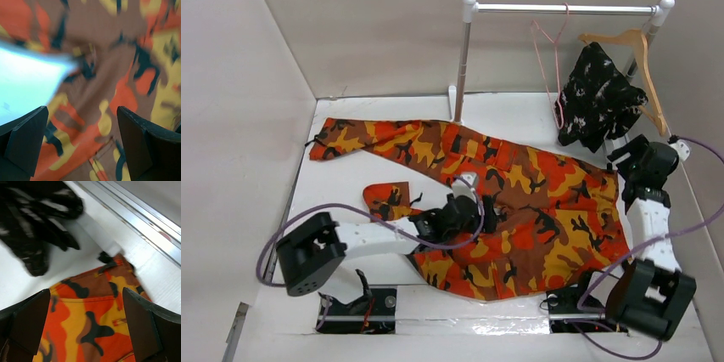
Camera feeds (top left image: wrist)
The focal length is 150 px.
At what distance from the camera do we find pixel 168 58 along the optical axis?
35.9 centimetres

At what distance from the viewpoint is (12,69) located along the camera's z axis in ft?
0.628

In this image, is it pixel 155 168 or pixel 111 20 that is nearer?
pixel 155 168

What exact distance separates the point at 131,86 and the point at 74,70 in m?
0.121

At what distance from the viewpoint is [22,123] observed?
0.094m

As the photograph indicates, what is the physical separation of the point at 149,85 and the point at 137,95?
0.141 feet

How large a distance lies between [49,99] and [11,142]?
0.449 feet

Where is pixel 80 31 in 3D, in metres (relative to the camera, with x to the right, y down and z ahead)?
(-0.016, -0.095, 0.238)

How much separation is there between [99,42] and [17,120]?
0.201 m

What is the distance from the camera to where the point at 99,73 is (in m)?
0.252

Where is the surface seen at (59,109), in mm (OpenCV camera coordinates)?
(-46, 28, 219)

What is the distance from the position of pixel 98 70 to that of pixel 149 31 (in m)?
0.166

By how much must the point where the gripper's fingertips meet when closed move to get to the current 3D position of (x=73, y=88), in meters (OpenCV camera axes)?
(-0.018, -0.022, 0.081)

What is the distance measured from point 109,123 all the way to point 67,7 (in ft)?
0.652

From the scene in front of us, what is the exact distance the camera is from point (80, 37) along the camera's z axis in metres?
0.239

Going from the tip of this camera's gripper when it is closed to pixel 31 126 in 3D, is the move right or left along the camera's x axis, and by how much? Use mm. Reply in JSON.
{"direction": "left", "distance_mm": 35}

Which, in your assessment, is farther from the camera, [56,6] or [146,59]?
[146,59]

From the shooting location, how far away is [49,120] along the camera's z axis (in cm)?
20.9

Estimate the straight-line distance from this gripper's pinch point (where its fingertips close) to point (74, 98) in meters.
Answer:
0.082

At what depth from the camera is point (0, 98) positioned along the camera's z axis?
18.3 cm

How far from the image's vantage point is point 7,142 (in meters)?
0.075

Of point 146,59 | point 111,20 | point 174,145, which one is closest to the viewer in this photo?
point 174,145

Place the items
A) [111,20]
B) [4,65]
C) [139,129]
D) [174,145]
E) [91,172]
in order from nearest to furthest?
1. [174,145]
2. [139,129]
3. [4,65]
4. [91,172]
5. [111,20]

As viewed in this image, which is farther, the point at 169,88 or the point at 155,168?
the point at 169,88

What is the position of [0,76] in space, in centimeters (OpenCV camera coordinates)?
(-11.5, -1.8, 18.4)

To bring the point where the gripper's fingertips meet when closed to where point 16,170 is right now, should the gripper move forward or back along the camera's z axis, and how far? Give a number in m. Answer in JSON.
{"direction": "back", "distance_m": 0.065}

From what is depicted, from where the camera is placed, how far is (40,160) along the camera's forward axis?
0.198 meters
